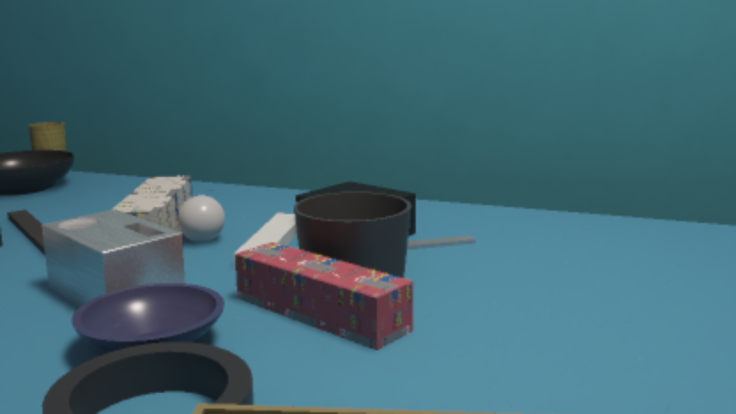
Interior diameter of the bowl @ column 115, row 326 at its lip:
82 mm
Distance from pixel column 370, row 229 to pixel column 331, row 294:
76 mm
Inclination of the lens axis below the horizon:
15 deg
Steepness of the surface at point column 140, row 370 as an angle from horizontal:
90 deg
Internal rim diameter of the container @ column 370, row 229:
85 mm
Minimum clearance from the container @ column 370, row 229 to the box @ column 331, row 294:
12 mm
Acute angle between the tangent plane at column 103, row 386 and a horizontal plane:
90 deg
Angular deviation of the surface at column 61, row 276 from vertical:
0 deg
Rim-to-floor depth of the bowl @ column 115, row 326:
22 mm
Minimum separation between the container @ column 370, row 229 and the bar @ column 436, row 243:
28 mm
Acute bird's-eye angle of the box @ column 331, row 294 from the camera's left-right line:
40 deg
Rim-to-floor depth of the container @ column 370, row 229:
53 mm
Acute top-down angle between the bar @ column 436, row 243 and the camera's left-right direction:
15 deg
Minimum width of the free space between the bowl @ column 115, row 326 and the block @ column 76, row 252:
5 mm
